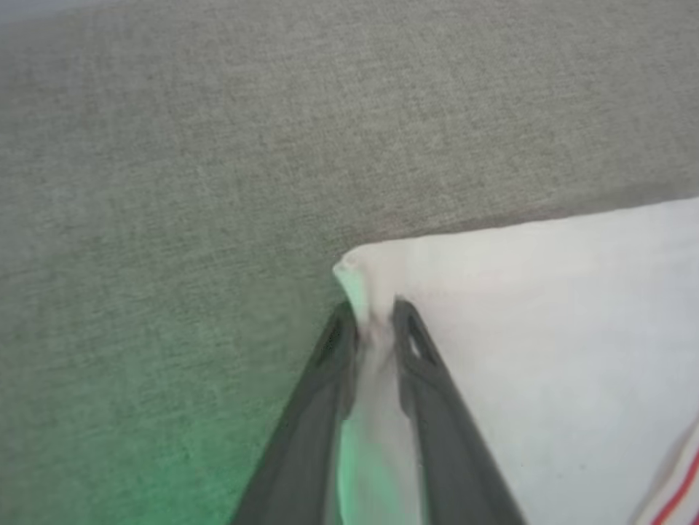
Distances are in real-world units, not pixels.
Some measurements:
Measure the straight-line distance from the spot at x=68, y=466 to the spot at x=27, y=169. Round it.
3 inches.

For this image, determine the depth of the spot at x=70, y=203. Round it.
4 inches.

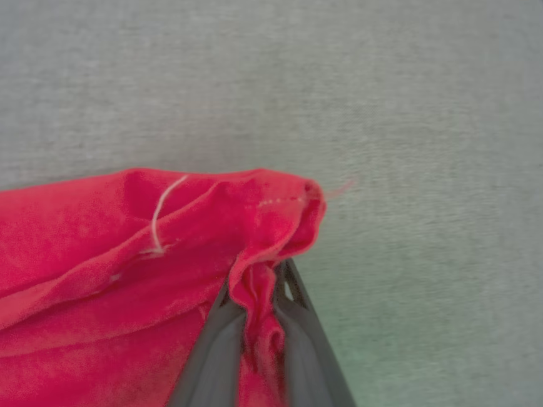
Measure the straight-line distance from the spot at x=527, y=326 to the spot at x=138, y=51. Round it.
9 inches.

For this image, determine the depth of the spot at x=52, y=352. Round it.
4 inches.

